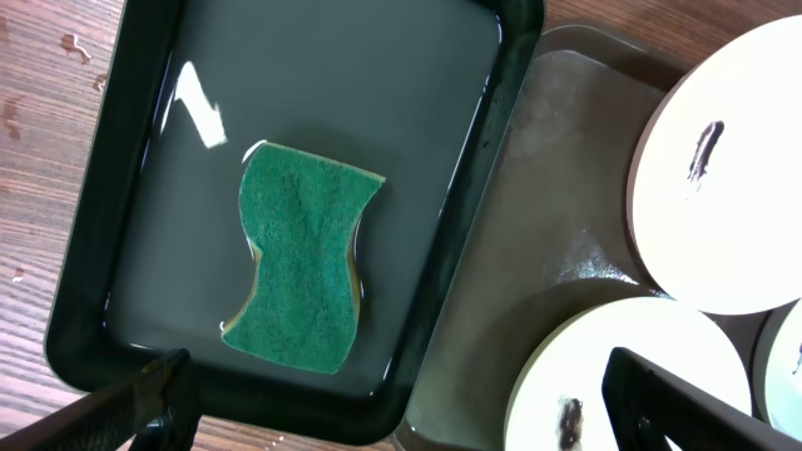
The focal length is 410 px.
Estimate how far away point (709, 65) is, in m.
0.224
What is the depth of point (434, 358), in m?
0.268
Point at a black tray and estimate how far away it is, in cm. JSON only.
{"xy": [143, 302], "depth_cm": 23.4}
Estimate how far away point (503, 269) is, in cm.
26.5
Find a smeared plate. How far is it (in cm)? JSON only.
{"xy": [714, 192], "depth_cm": 26.7}
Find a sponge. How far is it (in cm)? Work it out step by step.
Position in the image: (307, 193)
Edges: (279, 363), (317, 156)
Size in pixels = sqrt((317 - 279)^2 + (363 - 156)^2) = 210 px
True size ≈ 11.5 cm
Distance from the camera = focal length * true size / size in pixels = 410 * 11.5 / 210 = 22.5 cm
